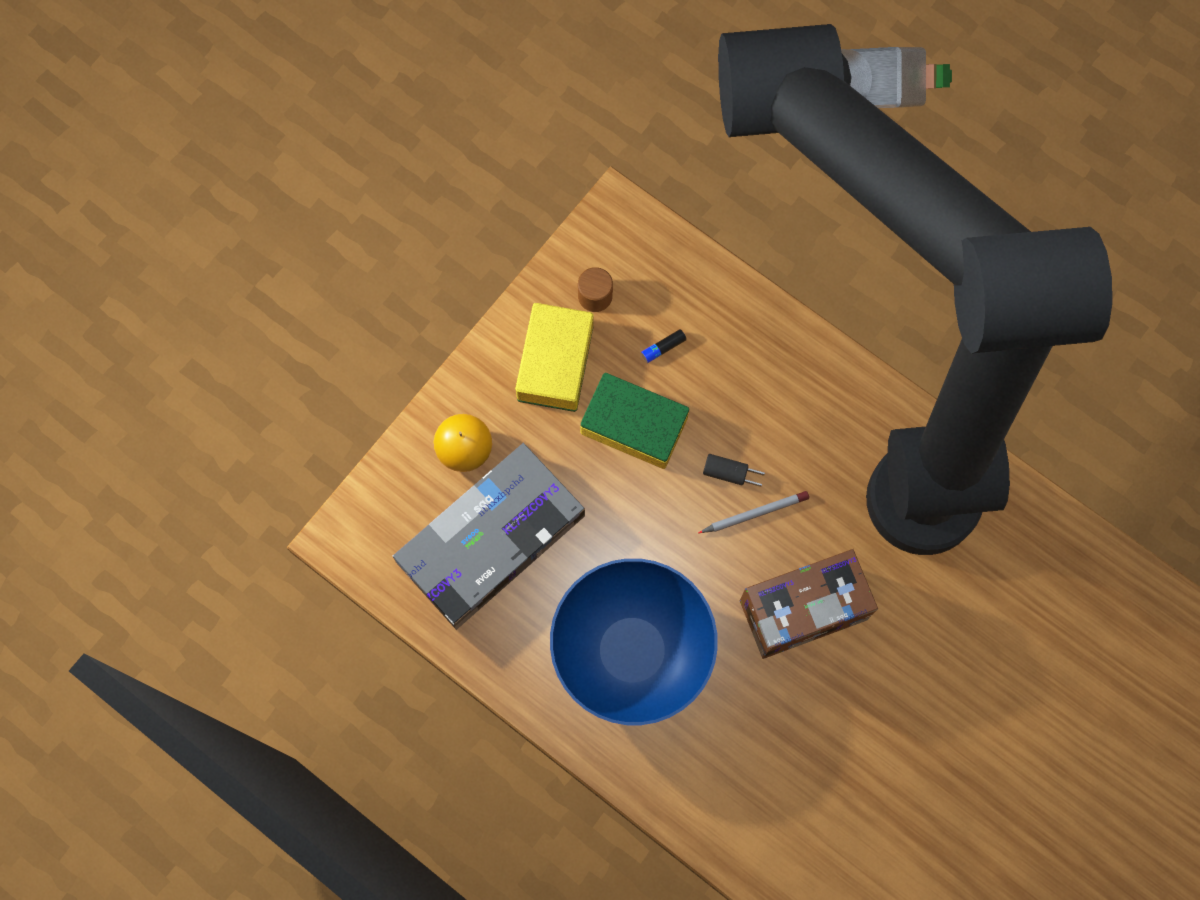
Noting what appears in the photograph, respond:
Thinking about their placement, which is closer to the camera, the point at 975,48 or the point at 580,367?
the point at 580,367

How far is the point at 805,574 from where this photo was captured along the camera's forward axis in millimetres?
1632

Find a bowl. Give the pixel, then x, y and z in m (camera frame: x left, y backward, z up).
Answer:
[633, 641], at (-0.034, -1.680, -0.197)

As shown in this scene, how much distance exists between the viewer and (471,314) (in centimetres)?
265.7

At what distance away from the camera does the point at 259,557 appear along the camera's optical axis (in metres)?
2.55

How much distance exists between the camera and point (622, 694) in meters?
1.66

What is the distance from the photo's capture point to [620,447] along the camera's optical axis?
1.72 m

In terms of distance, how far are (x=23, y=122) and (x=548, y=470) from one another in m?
1.51

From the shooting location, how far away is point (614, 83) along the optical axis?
109.06 inches

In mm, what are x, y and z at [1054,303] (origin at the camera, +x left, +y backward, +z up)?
(-344, -1237, 111)

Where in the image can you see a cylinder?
[595, 289]

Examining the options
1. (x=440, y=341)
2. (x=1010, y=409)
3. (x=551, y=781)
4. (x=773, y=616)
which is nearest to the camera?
(x=1010, y=409)

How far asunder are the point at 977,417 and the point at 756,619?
33.6 centimetres

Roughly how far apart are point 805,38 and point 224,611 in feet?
4.82

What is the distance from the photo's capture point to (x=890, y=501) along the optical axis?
169.0 cm

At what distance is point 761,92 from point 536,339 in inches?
16.67

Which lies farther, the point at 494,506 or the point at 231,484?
the point at 231,484

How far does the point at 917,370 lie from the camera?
103.73 inches

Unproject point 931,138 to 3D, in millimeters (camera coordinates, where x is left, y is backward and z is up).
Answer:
(-557, -2745, 523)
